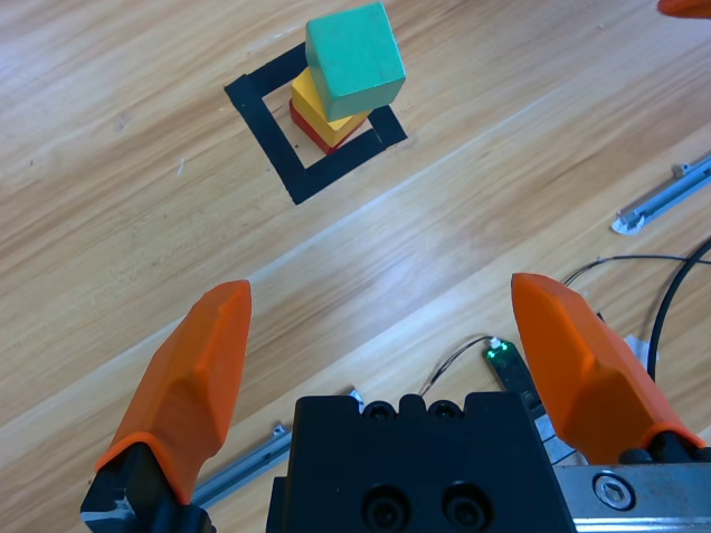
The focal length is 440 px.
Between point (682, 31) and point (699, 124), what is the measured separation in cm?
7.8

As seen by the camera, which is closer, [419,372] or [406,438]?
[406,438]

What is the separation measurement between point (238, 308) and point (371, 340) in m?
0.234

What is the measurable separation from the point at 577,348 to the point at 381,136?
10.69 inches

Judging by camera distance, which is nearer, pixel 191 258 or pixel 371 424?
pixel 371 424

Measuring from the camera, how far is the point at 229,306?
0.114 meters

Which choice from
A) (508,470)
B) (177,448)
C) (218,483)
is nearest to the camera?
(508,470)

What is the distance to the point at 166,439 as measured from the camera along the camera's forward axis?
0.272 ft

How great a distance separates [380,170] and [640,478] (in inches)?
11.61

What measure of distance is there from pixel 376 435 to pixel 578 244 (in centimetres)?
34.1

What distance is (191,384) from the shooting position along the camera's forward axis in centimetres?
9.2

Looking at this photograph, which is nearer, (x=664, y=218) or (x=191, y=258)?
(x=191, y=258)

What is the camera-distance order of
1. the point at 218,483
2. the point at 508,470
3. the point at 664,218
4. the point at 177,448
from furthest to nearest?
the point at 664,218, the point at 218,483, the point at 177,448, the point at 508,470

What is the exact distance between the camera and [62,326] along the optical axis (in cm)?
32.2

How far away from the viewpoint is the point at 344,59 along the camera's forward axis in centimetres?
21.7

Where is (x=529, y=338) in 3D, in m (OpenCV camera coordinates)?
(0.050, 0.020, 0.125)

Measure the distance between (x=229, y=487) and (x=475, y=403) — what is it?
30.1 cm

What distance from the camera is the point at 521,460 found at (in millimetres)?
68

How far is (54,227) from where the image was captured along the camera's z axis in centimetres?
32.0

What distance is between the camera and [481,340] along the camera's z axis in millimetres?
352

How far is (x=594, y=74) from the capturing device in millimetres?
358

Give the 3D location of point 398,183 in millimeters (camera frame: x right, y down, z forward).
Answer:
(34, -65, 344)

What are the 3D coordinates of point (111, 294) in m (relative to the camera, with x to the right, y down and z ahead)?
(-0.181, 0.021, 0.325)
